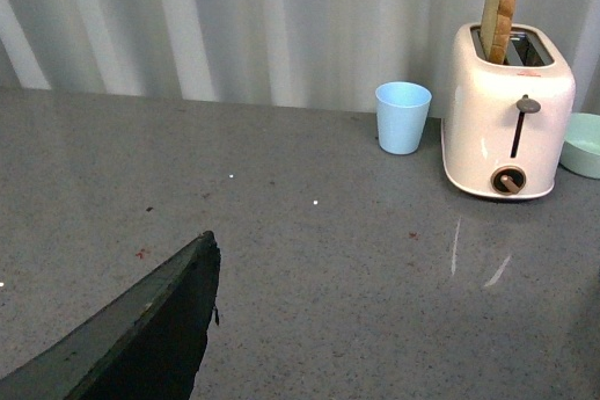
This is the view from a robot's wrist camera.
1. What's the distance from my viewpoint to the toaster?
The z-distance from the camera to the toaster is 504 mm.
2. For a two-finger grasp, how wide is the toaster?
The toaster is approximately 134 mm in width.
